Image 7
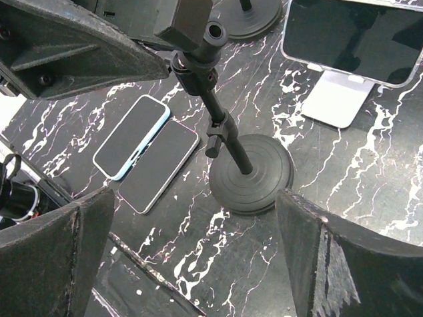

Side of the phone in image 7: left.
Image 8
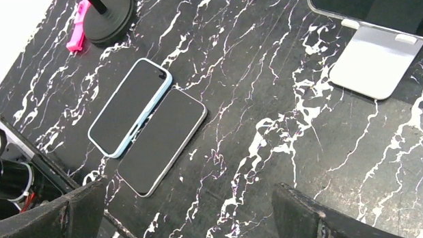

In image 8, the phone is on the left.
